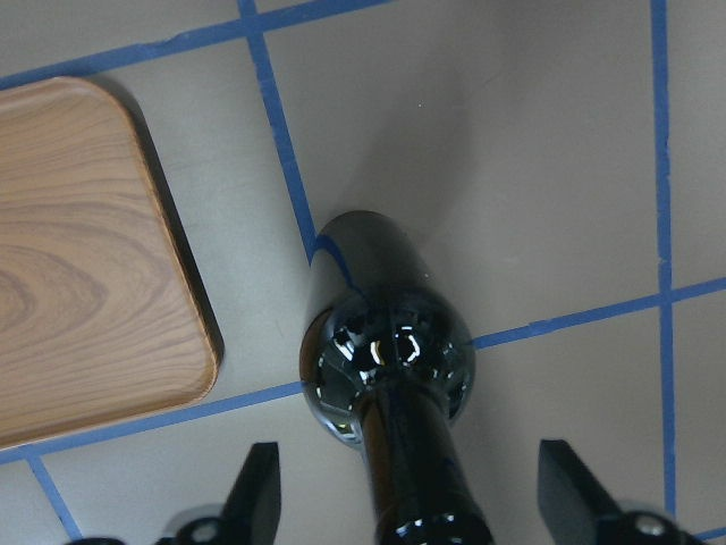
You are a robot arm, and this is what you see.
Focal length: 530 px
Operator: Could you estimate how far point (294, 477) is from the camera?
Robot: 16.3 inches
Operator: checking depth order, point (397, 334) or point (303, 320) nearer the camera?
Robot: point (397, 334)
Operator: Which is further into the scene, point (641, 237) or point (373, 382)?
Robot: point (641, 237)
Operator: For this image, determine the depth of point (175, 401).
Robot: 14.9 inches
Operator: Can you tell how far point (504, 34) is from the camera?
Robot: 12.5 inches
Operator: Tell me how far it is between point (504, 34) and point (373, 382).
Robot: 9.4 inches
